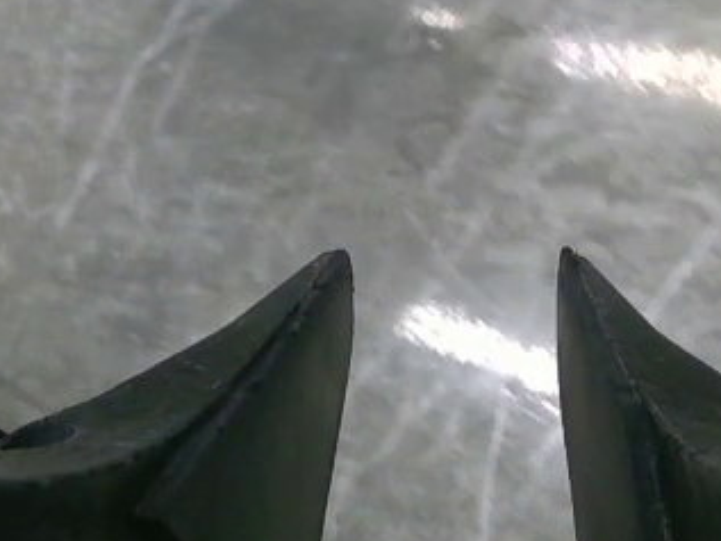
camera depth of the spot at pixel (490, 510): 36 cm
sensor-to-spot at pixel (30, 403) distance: 52 cm
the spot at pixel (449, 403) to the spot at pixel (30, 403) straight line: 26 cm
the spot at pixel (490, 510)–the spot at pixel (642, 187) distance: 14 cm
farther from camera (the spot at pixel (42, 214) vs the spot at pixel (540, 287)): the spot at pixel (42, 214)
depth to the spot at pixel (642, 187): 32 cm
